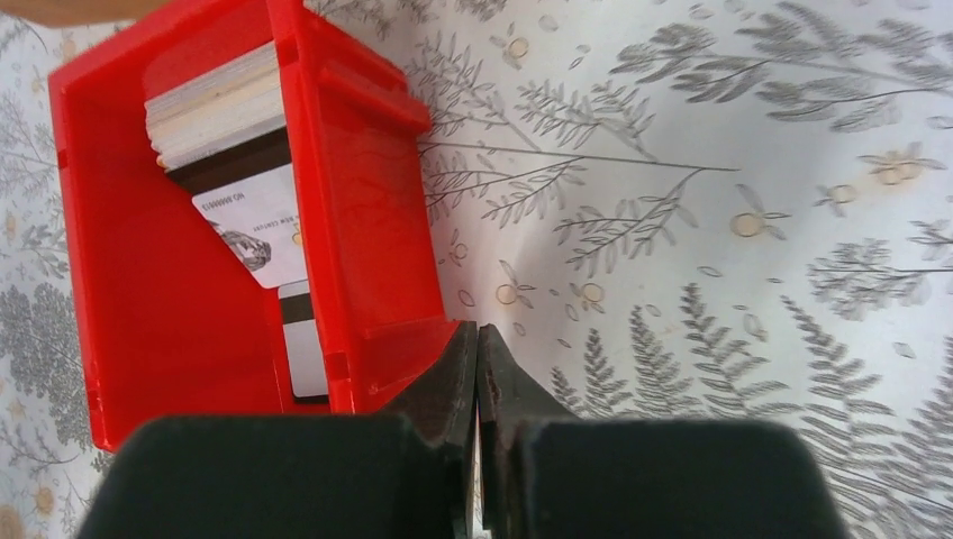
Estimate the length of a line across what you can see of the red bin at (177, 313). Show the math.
Real size: about 13.1 cm
Edge pixels: (67, 235), (422, 190)
Size in the image = sqrt((422 - 67)^2 + (235 - 190)^2) = 358 px
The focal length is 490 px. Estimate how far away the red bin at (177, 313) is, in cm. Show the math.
Distance = focal length * real size / size in the image = 490 * 13.1 / 358 = 17.9 cm
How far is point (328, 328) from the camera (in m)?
0.131
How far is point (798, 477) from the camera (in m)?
0.031
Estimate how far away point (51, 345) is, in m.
0.323
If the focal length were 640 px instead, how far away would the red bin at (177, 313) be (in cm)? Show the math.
Distance = focal length * real size / size in the image = 640 * 13.1 / 358 = 23.4 cm
